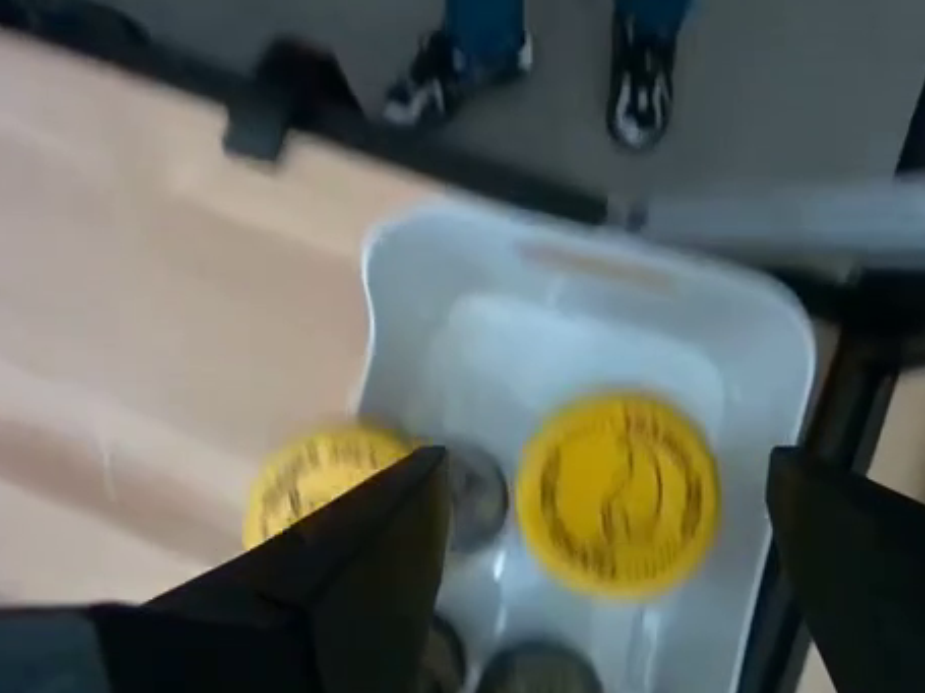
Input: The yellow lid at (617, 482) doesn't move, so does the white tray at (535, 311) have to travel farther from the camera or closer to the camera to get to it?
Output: closer
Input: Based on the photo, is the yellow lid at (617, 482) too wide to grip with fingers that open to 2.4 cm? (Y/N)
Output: Y
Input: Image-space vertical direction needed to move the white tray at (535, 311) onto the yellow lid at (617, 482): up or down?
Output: down
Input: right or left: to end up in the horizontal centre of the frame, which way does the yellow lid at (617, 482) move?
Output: left
